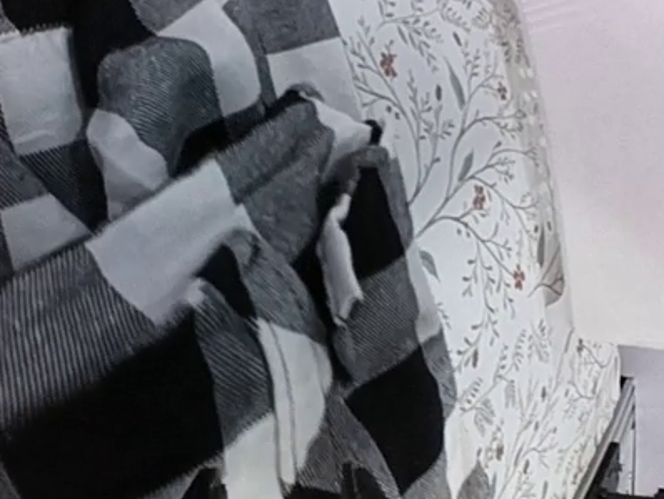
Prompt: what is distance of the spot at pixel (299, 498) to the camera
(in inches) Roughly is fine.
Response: It's 6 in away.

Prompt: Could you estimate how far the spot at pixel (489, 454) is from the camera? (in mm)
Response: Estimated at 337 mm.

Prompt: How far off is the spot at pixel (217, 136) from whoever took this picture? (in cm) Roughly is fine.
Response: Somewhere near 16 cm.

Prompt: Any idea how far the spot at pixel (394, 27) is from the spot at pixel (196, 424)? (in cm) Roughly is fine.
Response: ~23 cm

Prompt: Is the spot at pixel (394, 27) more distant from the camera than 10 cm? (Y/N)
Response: Y.

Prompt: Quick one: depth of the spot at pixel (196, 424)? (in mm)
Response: Its depth is about 104 mm.

